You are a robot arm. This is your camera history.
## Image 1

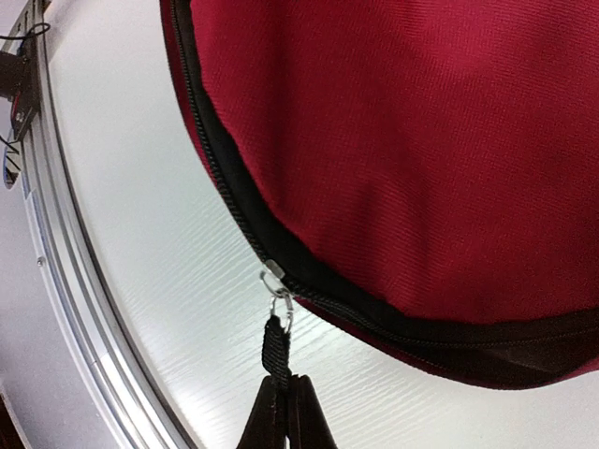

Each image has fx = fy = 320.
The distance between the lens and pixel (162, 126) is 21.8 centimetres.
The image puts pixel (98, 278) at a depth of 24.8 centimetres.
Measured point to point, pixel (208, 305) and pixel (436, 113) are 17.2 centimetres apart.
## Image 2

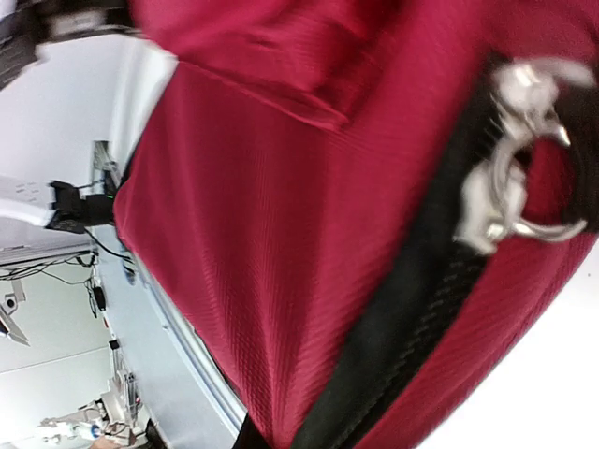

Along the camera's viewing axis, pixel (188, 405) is 46.3 centimetres out.
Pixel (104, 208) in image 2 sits 54.5 centimetres from the camera.
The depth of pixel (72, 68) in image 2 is 49.3 centimetres.
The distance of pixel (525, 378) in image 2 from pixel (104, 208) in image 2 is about 65.2 centimetres.
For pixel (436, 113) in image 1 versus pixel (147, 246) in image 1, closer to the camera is pixel (436, 113) in image 1.
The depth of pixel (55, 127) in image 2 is 55.1 centimetres.
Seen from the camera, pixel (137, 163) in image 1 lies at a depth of 22.8 centimetres.
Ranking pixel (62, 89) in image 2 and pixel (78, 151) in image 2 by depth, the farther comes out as pixel (78, 151) in image 2.
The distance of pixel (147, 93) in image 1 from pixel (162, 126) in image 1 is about 4.0 centimetres.
